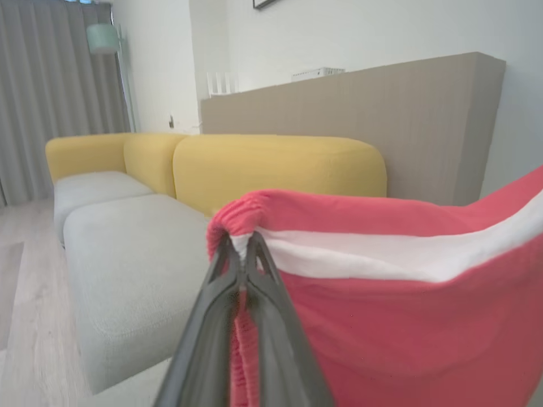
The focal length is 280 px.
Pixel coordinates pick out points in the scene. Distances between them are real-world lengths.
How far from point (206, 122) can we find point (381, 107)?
1.198m

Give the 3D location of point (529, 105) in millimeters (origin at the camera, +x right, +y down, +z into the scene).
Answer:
(749, -286, 859)

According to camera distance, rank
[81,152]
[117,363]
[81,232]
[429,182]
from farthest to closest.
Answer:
[81,152] → [81,232] → [429,182] → [117,363]

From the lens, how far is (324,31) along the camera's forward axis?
1.327 m

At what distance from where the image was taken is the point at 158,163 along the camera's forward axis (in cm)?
167.6

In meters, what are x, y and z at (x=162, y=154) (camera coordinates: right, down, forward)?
(-0.660, -0.299, 1.625)

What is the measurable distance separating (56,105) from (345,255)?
3748 millimetres

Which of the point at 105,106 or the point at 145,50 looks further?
the point at 105,106

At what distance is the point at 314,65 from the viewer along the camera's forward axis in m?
1.411

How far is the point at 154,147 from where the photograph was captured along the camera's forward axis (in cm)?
174.3

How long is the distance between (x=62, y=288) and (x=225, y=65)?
5.488ft

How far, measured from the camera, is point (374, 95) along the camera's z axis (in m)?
0.938

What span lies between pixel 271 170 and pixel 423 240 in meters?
0.777

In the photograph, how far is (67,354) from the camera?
0.836m

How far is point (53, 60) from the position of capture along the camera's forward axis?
2.694 m

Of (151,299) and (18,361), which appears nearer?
(151,299)

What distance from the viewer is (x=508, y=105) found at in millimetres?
899

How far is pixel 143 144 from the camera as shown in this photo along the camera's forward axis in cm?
193.0

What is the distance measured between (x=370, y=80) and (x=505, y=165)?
50.1 cm

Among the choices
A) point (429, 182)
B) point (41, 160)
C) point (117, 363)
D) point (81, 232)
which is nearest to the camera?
point (117, 363)

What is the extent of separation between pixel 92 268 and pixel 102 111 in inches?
120.92

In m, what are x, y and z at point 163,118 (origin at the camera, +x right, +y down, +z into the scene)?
(-0.949, -0.750, 2.357)

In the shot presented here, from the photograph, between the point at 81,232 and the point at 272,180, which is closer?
the point at 272,180
